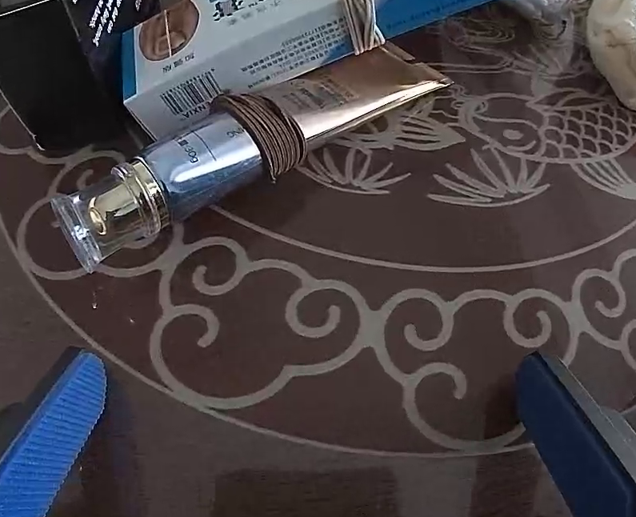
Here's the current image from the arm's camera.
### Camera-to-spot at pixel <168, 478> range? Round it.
11 centimeters

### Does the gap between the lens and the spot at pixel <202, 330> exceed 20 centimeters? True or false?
false

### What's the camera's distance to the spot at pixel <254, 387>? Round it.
12 centimeters

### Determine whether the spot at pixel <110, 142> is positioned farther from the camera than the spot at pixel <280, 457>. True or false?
true

